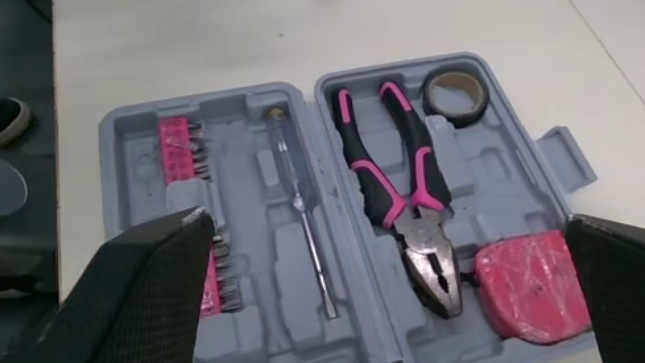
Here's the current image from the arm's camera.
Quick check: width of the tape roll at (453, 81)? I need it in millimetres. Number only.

41

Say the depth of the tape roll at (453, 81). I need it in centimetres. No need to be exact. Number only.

35

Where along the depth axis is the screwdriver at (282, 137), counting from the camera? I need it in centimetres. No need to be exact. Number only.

32

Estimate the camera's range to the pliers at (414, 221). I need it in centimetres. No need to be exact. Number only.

29

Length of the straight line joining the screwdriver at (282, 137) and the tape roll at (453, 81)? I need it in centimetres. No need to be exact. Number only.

12

